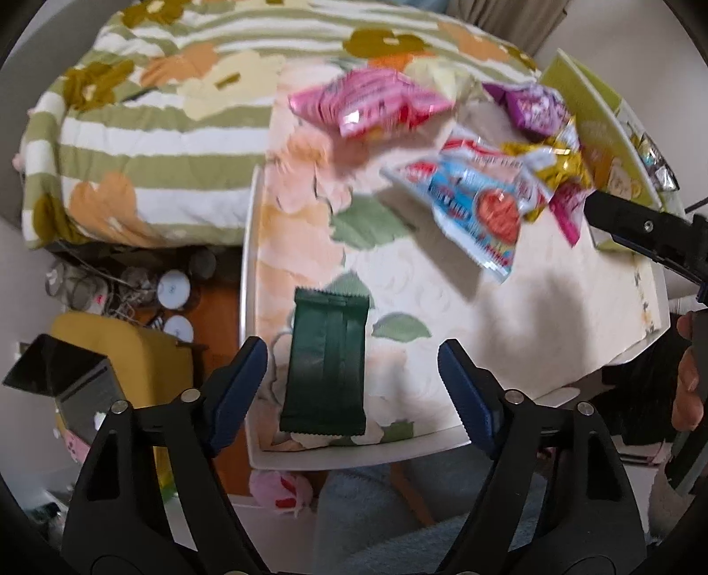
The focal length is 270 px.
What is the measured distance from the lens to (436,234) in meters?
0.22

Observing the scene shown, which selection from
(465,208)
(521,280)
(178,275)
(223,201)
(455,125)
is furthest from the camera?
(178,275)

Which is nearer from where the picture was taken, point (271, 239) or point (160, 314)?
point (271, 239)

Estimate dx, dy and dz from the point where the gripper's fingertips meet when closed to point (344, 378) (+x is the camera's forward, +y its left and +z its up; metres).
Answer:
(0.034, 0.006, -0.034)

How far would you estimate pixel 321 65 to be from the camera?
26.6cm

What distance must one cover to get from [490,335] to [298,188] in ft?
0.64

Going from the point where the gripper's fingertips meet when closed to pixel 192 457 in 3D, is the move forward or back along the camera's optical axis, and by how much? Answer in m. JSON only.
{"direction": "back", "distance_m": 0.084}

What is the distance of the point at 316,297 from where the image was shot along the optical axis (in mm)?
185

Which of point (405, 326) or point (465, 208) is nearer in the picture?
point (465, 208)

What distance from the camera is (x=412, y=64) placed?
0.21m

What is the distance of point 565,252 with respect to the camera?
24.1 cm

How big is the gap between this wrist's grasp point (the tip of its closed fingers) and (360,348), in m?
0.05

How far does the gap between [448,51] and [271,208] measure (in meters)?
0.87

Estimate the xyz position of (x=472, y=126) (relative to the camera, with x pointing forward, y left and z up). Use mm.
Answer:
(252, -131, 161)

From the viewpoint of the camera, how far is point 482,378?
3.10 inches

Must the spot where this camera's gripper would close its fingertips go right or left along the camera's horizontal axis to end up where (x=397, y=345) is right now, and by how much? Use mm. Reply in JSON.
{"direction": "right", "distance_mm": 31}

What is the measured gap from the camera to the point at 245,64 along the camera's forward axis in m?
0.49

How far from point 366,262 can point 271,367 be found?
0.10m

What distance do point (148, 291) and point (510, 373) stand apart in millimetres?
966

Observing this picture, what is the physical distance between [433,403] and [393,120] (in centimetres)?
22.0

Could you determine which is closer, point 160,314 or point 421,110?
point 421,110

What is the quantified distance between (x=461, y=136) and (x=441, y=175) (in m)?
0.10

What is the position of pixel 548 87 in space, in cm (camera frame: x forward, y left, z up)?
(21.8, -24.6, 23.2)

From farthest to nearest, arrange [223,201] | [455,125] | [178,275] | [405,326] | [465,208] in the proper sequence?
[178,275] → [223,201] → [455,125] → [405,326] → [465,208]

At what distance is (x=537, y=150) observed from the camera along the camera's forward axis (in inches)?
7.89

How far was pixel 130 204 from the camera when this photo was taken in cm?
39.9

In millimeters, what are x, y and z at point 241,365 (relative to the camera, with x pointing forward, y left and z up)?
(85, 39, -33)
